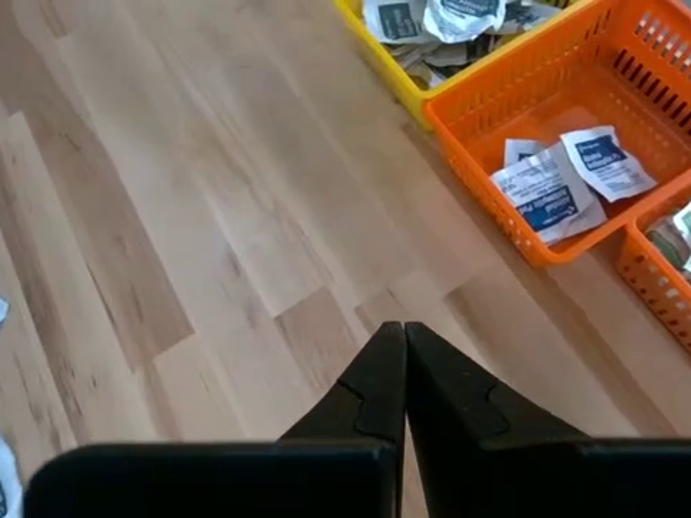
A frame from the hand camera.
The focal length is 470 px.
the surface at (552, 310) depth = 0.26 m.
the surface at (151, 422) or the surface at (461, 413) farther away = The surface at (151, 422).
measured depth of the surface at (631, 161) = 0.27 m.
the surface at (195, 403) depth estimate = 0.27 m.
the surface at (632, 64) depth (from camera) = 0.28 m.
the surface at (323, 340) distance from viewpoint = 0.27 m.
